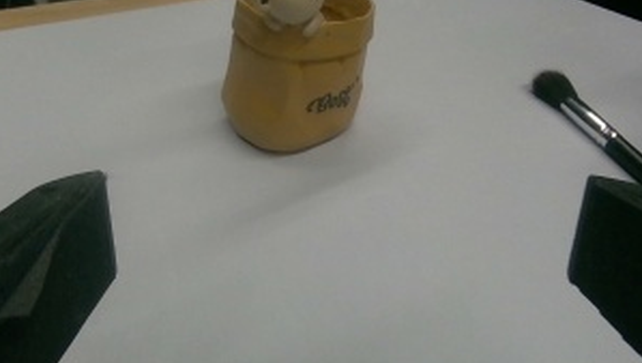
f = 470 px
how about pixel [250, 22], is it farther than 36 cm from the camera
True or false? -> false
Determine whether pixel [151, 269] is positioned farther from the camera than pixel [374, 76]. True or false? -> false
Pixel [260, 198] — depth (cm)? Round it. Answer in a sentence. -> From the viewpoint of this photo, pixel [260, 198] is 24 cm away.
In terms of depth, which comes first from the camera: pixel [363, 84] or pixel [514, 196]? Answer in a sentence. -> For pixel [363, 84] versus pixel [514, 196], closer to the camera is pixel [514, 196].
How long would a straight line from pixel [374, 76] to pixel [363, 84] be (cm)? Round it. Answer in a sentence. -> The estimated distance from pixel [363, 84] to pixel [374, 76] is 2 cm.
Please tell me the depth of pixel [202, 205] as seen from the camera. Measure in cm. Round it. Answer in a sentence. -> Measured from the camera, pixel [202, 205] is 23 cm away.
